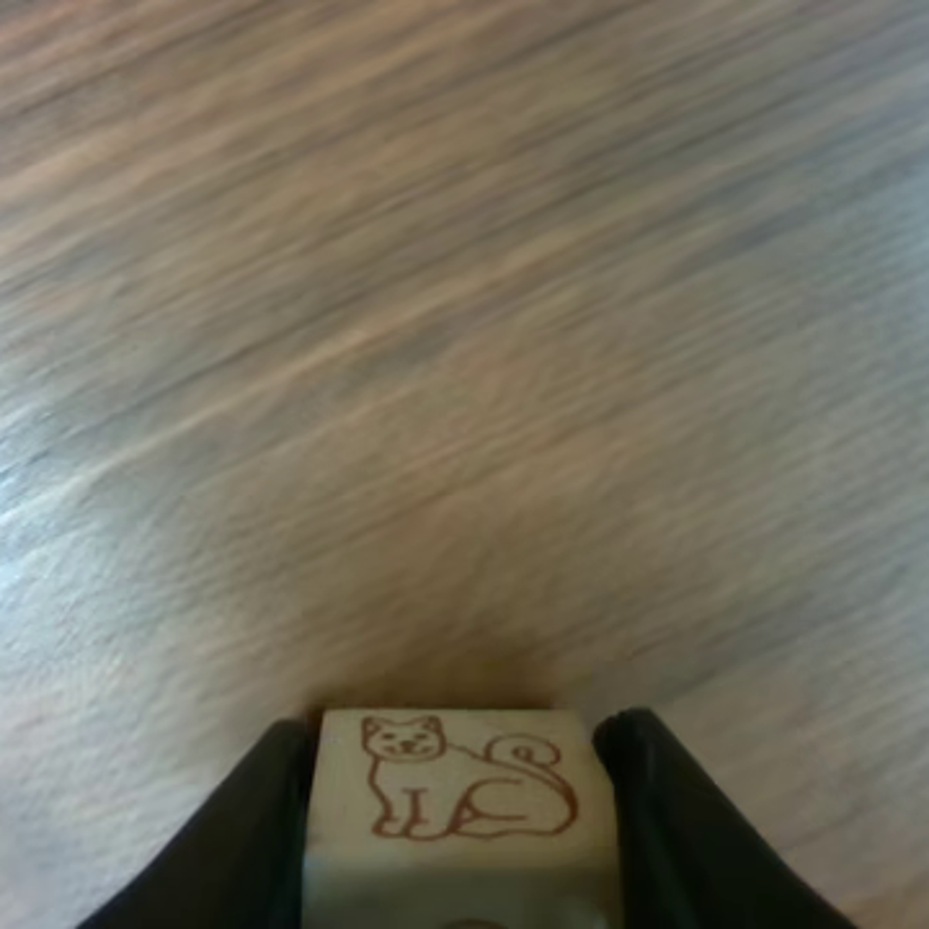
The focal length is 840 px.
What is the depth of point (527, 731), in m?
0.10
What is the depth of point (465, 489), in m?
0.10
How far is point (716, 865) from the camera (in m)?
0.06
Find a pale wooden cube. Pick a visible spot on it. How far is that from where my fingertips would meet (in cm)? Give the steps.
Where the fingertips would meet: pixel (462, 763), depth: about 9.5 cm
Pale wooden cube: pixel (463, 814), depth: about 7.9 cm
Forward = object depth - fingertip depth = 7.9 - 9.5 = -1.6 cm
Right of the fingertips: about 0.0 cm
Down from the fingertips: about -0.1 cm
Straight-line distance = sqrt(forward^2 + right^2 + down^2) = sqrt((-1.6)^2 + 0.0^2 + (-0.1)^2) = 1.6 cm
